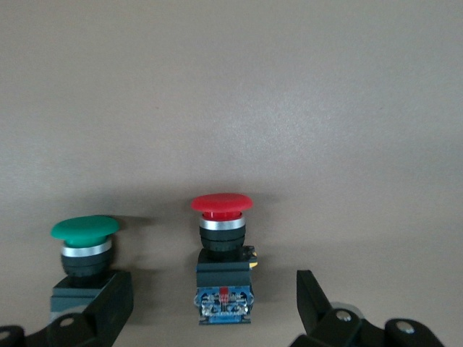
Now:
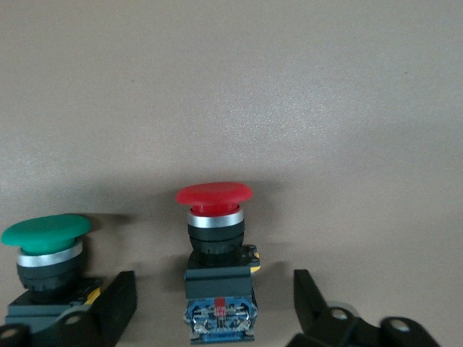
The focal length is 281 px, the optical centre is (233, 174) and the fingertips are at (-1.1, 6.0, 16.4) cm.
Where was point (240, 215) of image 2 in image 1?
[242, 221]
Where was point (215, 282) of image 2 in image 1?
[220, 274]
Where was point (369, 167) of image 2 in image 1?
[349, 184]
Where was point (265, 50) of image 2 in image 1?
[266, 85]
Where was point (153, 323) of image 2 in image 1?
[167, 307]
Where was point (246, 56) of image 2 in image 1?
[250, 90]
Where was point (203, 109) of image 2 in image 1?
[214, 132]
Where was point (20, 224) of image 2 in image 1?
[63, 222]
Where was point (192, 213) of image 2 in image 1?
[203, 218]
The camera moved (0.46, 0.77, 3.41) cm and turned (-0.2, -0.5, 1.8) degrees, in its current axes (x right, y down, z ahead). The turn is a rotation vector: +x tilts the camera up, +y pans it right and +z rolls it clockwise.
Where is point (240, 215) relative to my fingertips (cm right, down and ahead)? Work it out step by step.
In image 1: (242, 221)
Lens distortion: small
Corrected for the turn = (242, 221) rotated by (0.2, 0.5, -1.8) degrees = (246, 220)
Disparity in x = 246 − 240 = 6 px, too small to triangulate
Depth ≈ 14.5 cm
Right of the camera = (x − centre x) × depth / focal length = (240 − 233) × 14.5 / 281 = 0.4 cm
Down from the camera = (y − centre y) × depth / focal length = (215 − 174) × 14.5 / 281 = 2.1 cm
Offset = (right, down, depth) − fingertips = (0.4, 2.1, 14.5) − (-1.1, 6.0, 16.4) = (1.5, -3.9, -1.9) cm
Is that point where the fingertips would close? no
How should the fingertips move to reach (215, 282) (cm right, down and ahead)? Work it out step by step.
In image 1: (220, 274)
Lens distortion: small
Corrected for the turn = (220, 274) rotated by (0.2, 0.5, -1.8) degrees = (226, 273)
Disparity in x = 226 − 215 = 11 px
Pixels from centre = 226 − 233 = -7 px
Depth = (focal length × move right − pixels from centre × move ahead) / disparity = (281 × 0.46 − (-7) × 3.41) / 11 = (129.26 − (-23.87)) / 11 = 153.13 / 11 = 13.9 cm
Right of the camera = (x − centre x) × depth / focal length = (215 − 233) × 13.9 / 281 = -0.9 cm
Down from the camera = (y − centre y) × depth / focal length = (282 − 174) × 13.9 / 281 = 5.3 cm
Offset = (right, down, depth) − fingertips = (-0.9, 5.3, 13.9) − (-1.1, 6.0, 16.4) = (0.2, -0.7, -2.5) cm
Is that point where the fingertips would close? yes
